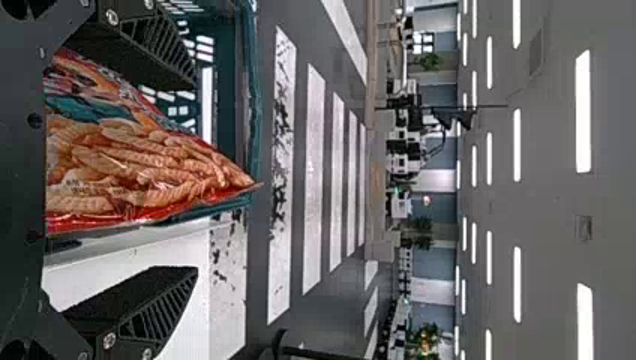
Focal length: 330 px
Give the depth of pixel (x=267, y=269) relative to the camera.
[A] 1.18 meters [B] 9.63 meters [C] 2.38 meters [D] 4.79 meters
[C] 2.38 meters
Give the depth of pixel (x=302, y=327) relative to the camera.
[A] 1.45 meters [B] 3.10 meters
[B] 3.10 meters
Give the depth of pixel (x=464, y=303) relative to the camera.
[A] 4.05 meters [B] 6.68 meters [C] 11.04 meters [D] 2.45 meters
[C] 11.04 meters
Give the depth of pixel (x=452, y=51) relative to the camera.
[A] 13.03 meters [B] 7.04 meters
[A] 13.03 meters
